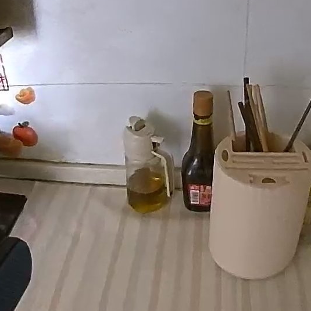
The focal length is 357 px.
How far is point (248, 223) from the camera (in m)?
0.470
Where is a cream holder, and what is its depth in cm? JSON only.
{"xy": [257, 211], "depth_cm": 45.5}
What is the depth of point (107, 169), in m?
0.722
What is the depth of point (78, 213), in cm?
66.7
